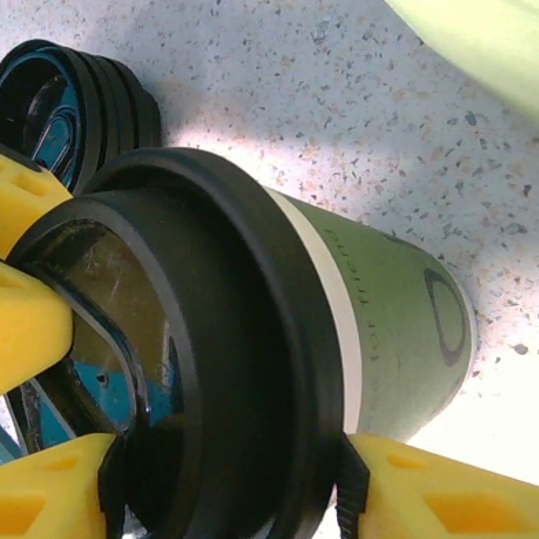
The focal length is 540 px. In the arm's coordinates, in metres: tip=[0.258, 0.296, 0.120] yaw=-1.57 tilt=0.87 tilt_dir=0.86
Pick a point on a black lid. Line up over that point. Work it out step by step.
Black lid: pixel (235, 338)
Going straight down, the gripper lands at: (231, 461)
Gap right in the image ≈ 0.009 m
Gap up in the image ≈ 0.022 m
Image right, in the arm's axes = (cos(yaw), sin(yaw)) = (cos(-1.57), sin(-1.57)) = (0.001, -1.000)
Image up, in the arm's axes = (-sin(yaw), cos(yaw)) = (1.000, 0.001)
Move = gap right · image right + gap up · image up = 0.009 · (0.001, -1.000) + 0.022 · (1.000, 0.001) = (0.022, -0.009) m
Target = tip + move = (0.258, 0.296) + (0.022, -0.009) = (0.280, 0.287) m
Length of the move = √(0.022² + (-0.009)²) = 0.024 m
Lined up to begin with (within 0.02 m)? 0.024 ≥ 0.02, so no
